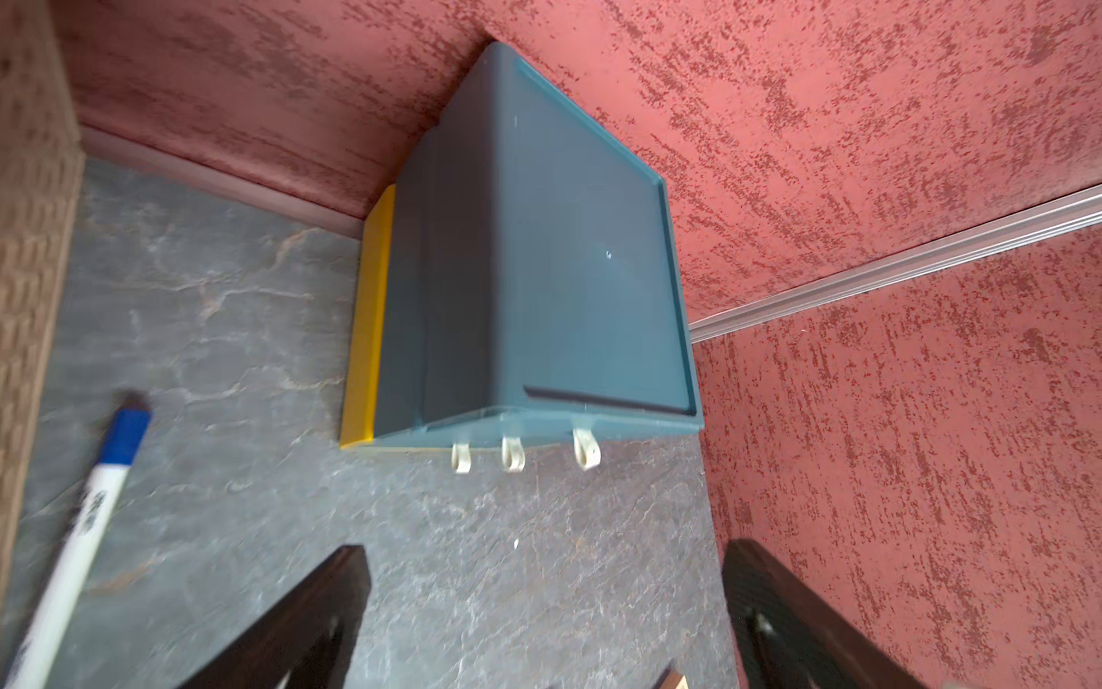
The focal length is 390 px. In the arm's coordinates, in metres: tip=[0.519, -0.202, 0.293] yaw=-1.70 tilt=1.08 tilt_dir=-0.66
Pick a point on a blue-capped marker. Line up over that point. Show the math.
Blue-capped marker: at (124, 438)
Where the gripper would land: (286, 530)
Gap right in the picture: about -0.098 m
Gap up in the picture: about 0.050 m
Picture right, in the arm's axes = (cos(yaw), sin(yaw)) = (cos(-1.70), sin(-1.70)) = (-0.129, -0.992)
Picture up, in the arm's axes = (-sin(yaw), cos(yaw)) = (0.992, -0.129)
Move = gap right * picture right + gap up * picture up = -0.098 * (-0.129, -0.992) + 0.050 * (0.992, -0.129) = (0.062, 0.091) m
Goal = tip + move = (0.519, -0.202) + (0.062, 0.091) = (0.581, -0.111) m
Length of the move = sqrt(0.062^2 + 0.091^2) = 0.110 m
Already lined up (within 0.02 m)? 0.110 >= 0.02, so no
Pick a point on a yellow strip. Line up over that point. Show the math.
Yellow strip: at (361, 388)
Where the gripper would land: (286, 530)
Gap right in the picture: about 0.017 m
Gap up in the picture: about 0.091 m
Picture right, in the arm's axes = (cos(yaw), sin(yaw)) = (cos(-1.70), sin(-1.70)) = (-0.129, -0.992)
Picture up, in the arm's axes = (-sin(yaw), cos(yaw)) = (0.992, -0.129)
Move = gap right * picture right + gap up * picture up = 0.017 * (-0.129, -0.992) + 0.091 * (0.992, -0.129) = (0.088, -0.029) m
Goal = tip + move = (0.519, -0.202) + (0.088, -0.029) = (0.607, -0.231) m
Length of the move = sqrt(0.088^2 + (-0.029)^2) = 0.093 m
Already lined up (within 0.02 m)? 0.093 >= 0.02, so no
